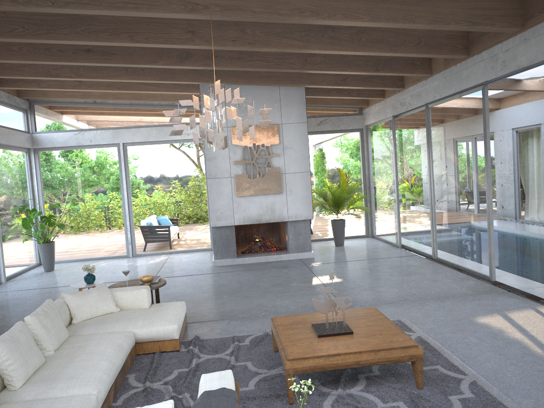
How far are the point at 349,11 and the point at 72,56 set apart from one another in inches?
169

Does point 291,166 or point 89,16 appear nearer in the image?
point 89,16

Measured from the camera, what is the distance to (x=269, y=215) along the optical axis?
928 centimetres

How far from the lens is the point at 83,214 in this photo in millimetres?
10999

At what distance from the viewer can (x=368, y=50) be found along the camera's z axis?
20.7 ft

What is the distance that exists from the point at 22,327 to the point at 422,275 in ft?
18.2

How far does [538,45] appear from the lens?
16.8 feet

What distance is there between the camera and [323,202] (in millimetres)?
10306

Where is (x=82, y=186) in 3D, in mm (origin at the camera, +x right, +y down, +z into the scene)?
(-4417, -402, 10956)

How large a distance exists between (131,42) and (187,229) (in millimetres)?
5906

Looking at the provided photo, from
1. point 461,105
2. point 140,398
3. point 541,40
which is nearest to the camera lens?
point 140,398

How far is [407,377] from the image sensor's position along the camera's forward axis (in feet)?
12.4

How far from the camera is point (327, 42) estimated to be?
20.5 feet

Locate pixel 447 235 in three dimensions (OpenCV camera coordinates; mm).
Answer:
(2930, 519, 7862)

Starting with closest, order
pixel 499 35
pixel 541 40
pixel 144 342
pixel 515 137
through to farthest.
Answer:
1. pixel 144 342
2. pixel 541 40
3. pixel 499 35
4. pixel 515 137

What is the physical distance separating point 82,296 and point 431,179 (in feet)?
19.7

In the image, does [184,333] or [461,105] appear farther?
[461,105]

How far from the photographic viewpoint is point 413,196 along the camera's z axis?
918 cm

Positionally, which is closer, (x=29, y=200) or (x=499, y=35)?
(x=499, y=35)

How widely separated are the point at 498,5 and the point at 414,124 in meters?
3.69

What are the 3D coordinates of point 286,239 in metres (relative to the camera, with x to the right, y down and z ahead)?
(0.30, 0.76, 9.92)

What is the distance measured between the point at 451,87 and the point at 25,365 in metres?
6.47

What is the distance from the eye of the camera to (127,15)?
4.95 m
